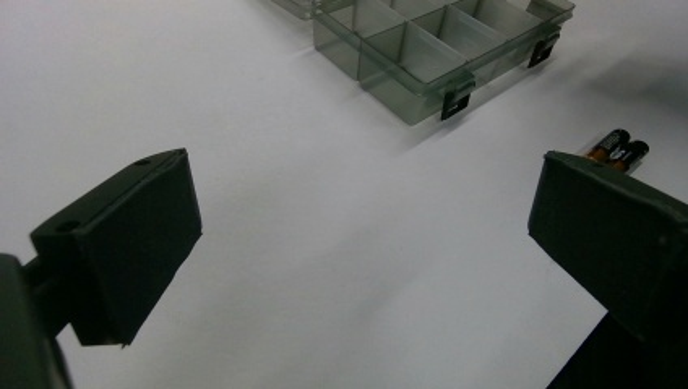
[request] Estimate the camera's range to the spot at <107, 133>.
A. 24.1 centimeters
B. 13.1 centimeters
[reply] A
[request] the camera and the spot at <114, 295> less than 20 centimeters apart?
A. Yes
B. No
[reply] A
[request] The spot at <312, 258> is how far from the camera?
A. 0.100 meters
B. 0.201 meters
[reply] B
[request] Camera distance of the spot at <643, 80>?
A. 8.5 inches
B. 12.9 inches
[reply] B
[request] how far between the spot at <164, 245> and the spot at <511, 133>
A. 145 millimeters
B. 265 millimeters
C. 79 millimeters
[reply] B
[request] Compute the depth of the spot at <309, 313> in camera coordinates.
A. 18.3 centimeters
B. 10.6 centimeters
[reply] A
